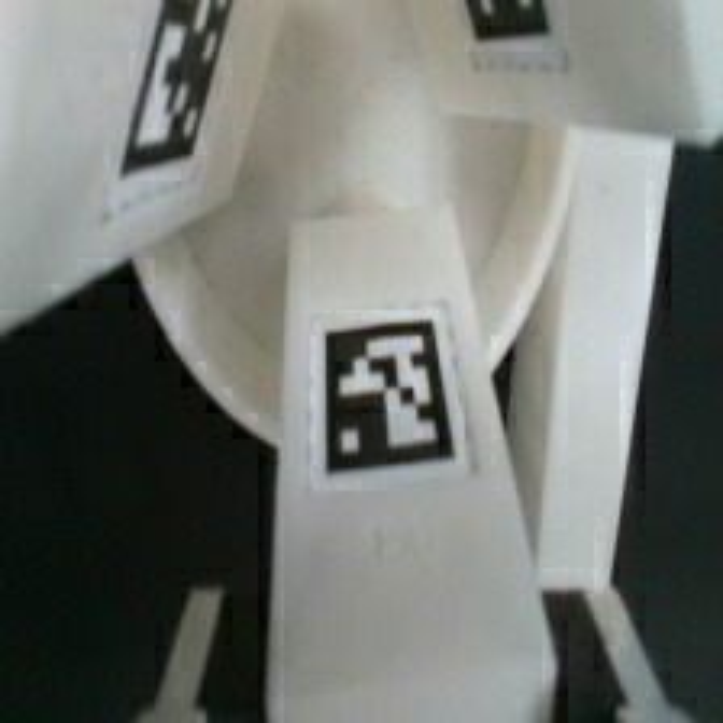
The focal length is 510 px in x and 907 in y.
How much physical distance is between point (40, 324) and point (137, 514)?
0.138 ft

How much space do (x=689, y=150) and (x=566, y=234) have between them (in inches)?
2.09

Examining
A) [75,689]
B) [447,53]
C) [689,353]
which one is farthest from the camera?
[75,689]

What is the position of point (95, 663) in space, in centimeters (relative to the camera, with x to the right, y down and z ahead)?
(-9.2, 5.9, 17.3)

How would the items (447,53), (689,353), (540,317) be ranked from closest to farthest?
(447,53)
(540,317)
(689,353)

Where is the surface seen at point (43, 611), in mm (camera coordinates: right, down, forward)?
(-106, 47, 168)

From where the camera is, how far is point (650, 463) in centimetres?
16.2

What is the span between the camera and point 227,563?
166 mm

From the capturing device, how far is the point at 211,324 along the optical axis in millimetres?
123

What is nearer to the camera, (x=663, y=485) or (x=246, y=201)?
(x=246, y=201)

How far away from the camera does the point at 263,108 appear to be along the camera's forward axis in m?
0.128

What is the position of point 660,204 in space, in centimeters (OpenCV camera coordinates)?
(6.4, -1.9, 11.2)

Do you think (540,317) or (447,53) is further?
(540,317)

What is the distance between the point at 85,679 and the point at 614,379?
174mm

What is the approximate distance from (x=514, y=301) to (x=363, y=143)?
45mm

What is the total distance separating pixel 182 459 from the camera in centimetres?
15.7

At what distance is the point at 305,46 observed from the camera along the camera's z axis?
4.96 inches

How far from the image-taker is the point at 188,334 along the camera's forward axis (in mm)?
116

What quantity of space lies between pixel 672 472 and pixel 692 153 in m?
0.058

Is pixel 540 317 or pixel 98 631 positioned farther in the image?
pixel 98 631

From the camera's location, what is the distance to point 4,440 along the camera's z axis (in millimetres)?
154

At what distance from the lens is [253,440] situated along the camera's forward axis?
0.514ft

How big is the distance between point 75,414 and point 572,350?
13.9cm
